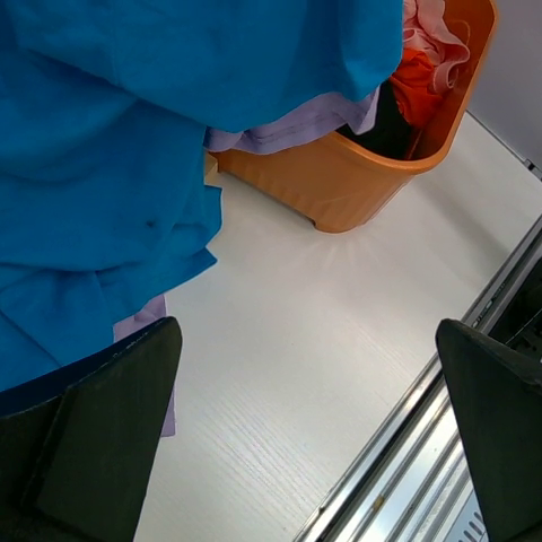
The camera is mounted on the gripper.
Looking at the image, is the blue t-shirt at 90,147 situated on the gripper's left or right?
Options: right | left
left
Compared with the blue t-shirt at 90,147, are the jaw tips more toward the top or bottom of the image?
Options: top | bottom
bottom
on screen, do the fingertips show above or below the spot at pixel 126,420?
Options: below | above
above
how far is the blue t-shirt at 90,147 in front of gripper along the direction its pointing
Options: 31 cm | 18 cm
18 cm
